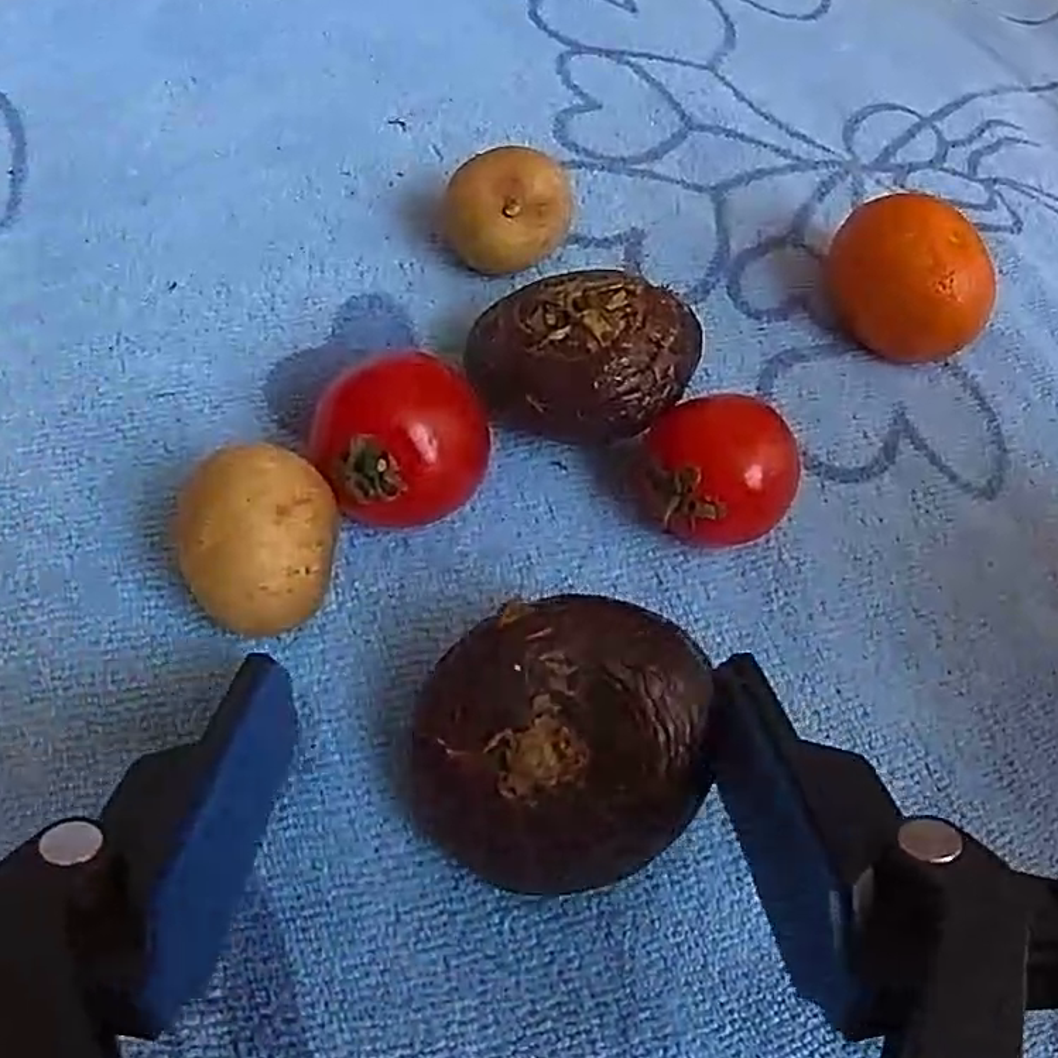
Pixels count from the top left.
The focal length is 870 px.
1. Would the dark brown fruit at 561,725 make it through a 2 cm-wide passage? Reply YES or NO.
NO.
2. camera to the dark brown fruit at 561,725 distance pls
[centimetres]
About 10.5 cm.
